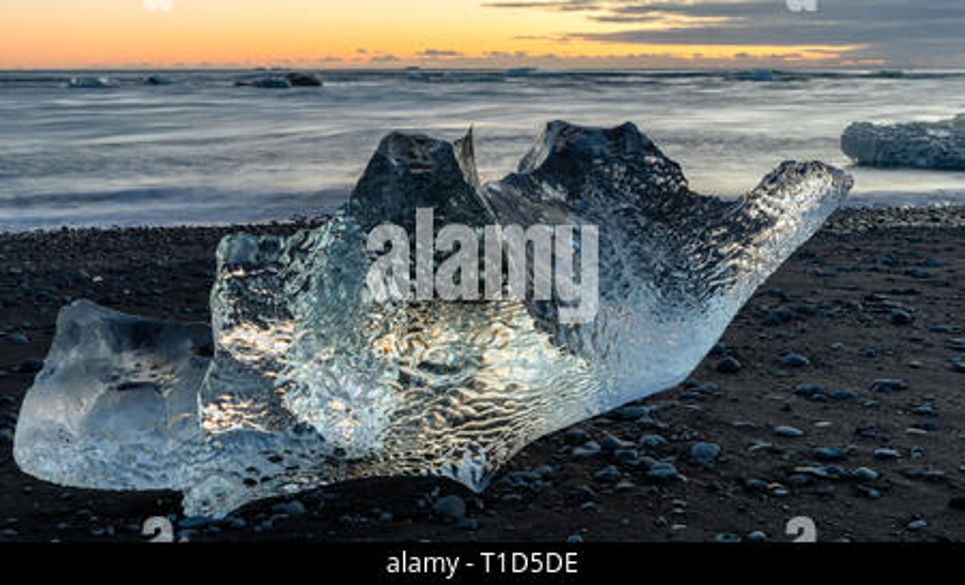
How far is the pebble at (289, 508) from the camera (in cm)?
286.7
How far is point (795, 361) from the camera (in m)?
4.367
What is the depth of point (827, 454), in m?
3.221
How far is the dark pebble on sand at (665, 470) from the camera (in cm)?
307.2
